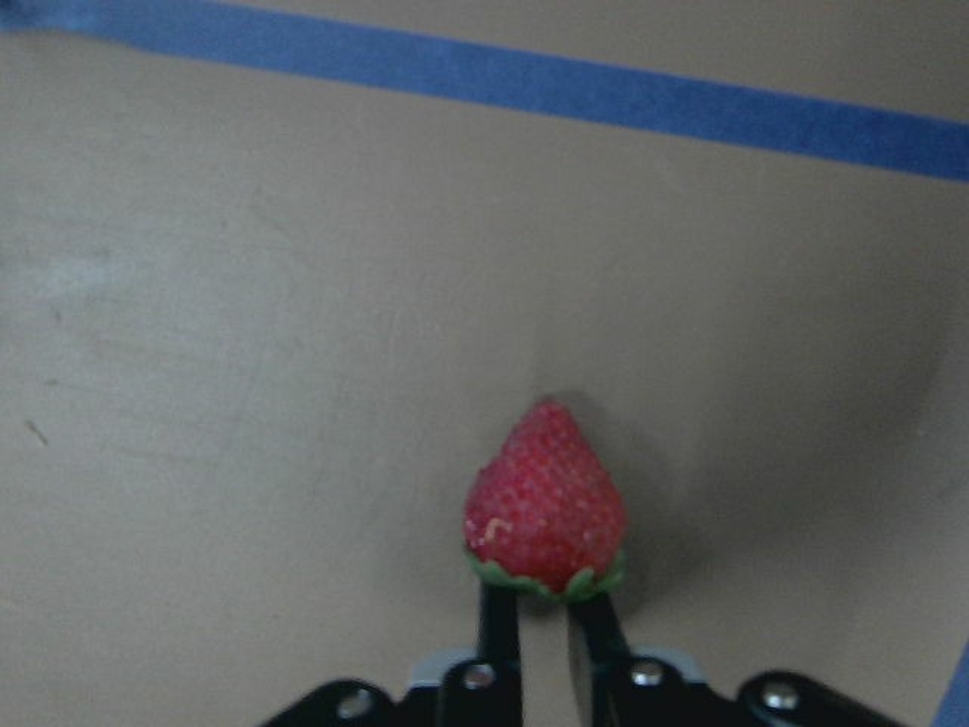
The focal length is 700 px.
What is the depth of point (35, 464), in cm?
15.4
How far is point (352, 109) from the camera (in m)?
0.13
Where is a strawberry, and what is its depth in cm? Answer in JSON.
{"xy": [542, 508], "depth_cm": 13.0}
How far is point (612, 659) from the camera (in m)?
0.12
